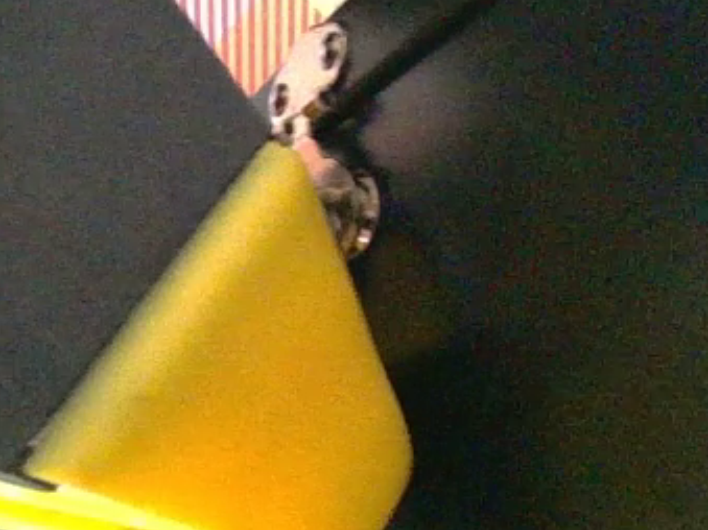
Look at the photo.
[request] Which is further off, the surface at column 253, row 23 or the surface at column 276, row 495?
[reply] The surface at column 253, row 23.
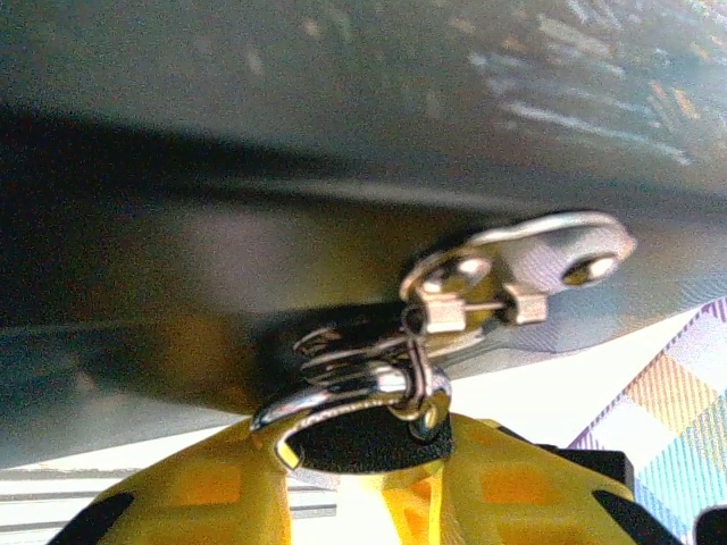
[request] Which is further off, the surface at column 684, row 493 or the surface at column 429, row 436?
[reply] The surface at column 684, row 493.
